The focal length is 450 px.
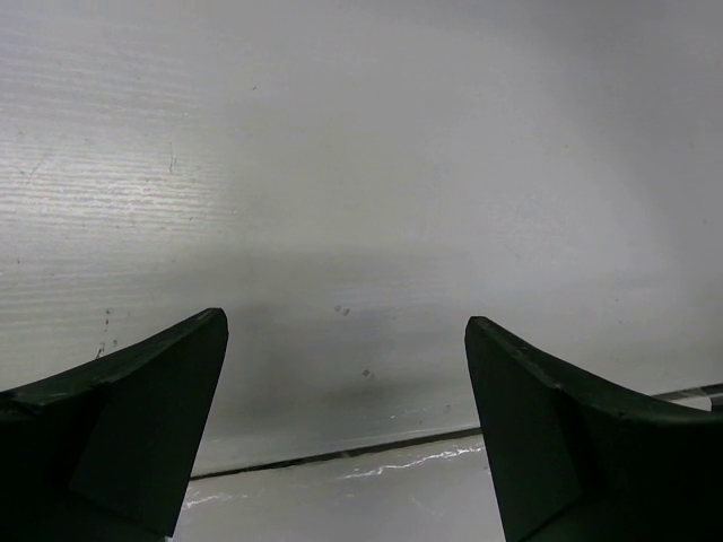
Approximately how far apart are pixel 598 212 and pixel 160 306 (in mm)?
286

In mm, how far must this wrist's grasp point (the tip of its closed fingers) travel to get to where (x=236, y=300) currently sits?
98

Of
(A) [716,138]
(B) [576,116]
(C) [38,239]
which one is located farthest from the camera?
(A) [716,138]

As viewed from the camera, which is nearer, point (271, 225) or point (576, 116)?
point (271, 225)

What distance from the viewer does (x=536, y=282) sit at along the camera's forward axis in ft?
0.966

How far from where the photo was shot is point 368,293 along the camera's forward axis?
253 millimetres

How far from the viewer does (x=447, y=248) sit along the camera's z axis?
27.0cm

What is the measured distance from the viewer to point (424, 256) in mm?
264

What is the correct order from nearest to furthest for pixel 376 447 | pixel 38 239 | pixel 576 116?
pixel 38 239 → pixel 376 447 → pixel 576 116

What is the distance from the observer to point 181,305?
0.720ft

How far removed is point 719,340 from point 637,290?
4.18 inches

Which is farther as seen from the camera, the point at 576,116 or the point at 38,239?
the point at 576,116

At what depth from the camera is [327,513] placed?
251mm

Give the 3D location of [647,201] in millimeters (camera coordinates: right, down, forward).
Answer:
(212, -55, 326)

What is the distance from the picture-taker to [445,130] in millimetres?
264

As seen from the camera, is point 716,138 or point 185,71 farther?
point 716,138

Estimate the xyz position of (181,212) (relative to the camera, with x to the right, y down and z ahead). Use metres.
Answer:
(-0.088, -0.031, 0.217)

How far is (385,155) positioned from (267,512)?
0.680ft

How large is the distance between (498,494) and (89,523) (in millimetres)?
93

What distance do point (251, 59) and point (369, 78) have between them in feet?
0.212

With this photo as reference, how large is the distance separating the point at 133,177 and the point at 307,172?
84 millimetres

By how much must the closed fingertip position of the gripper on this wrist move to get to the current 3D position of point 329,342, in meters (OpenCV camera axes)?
(-0.012, 0.021, 0.098)

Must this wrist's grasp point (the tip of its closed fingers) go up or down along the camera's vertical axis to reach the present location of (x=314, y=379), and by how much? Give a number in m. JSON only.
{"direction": "down", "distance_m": 0.041}

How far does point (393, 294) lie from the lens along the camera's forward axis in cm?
25.9

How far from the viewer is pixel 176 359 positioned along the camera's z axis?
113 millimetres

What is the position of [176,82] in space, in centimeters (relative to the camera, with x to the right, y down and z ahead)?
(-8.9, -9.3, 21.2)

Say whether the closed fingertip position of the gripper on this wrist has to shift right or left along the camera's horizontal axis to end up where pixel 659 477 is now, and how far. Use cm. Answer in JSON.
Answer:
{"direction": "right", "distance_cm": 4.3}
